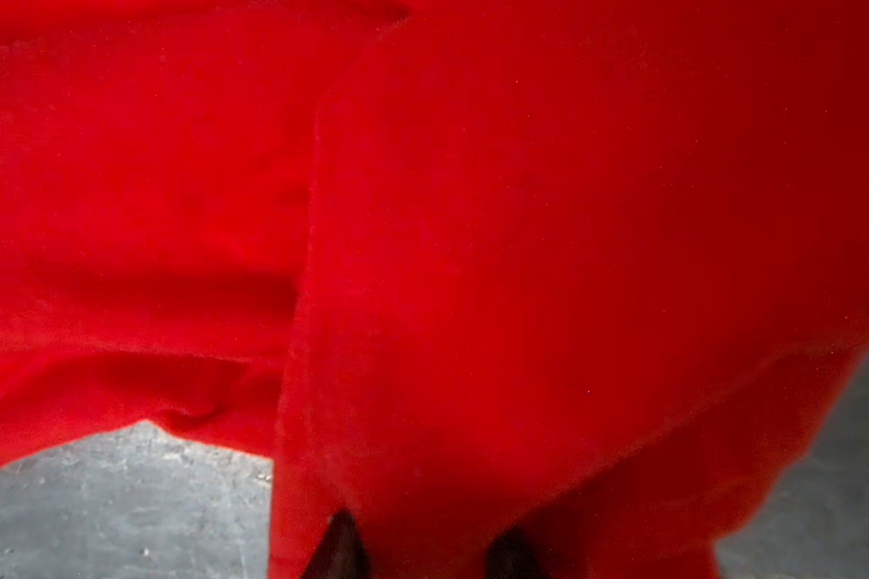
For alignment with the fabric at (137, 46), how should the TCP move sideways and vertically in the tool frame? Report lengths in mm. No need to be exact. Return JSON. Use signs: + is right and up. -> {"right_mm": -54, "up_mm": 80}
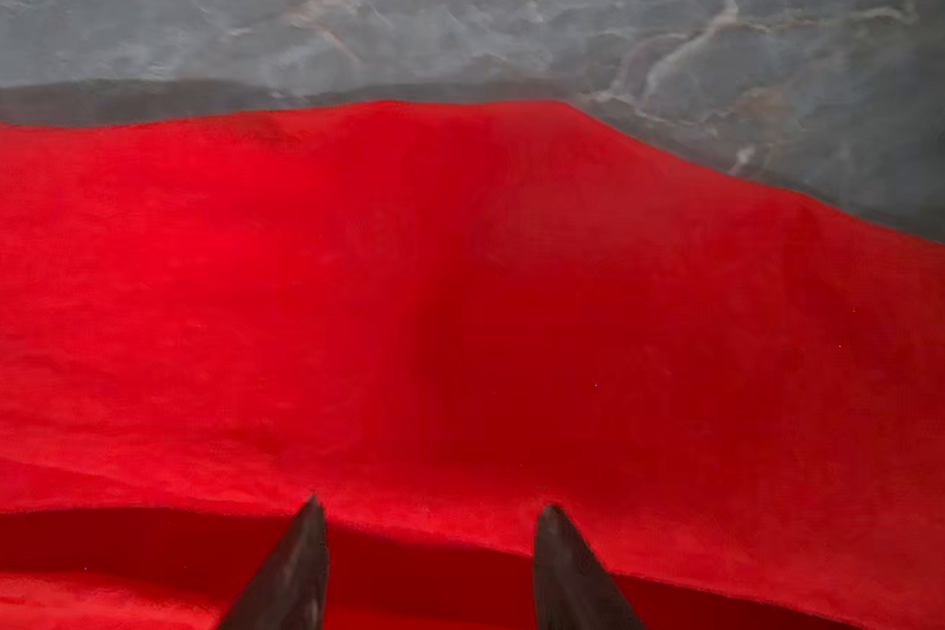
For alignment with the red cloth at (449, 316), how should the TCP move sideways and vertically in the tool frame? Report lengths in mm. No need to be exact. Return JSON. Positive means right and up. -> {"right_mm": 5, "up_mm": 10}
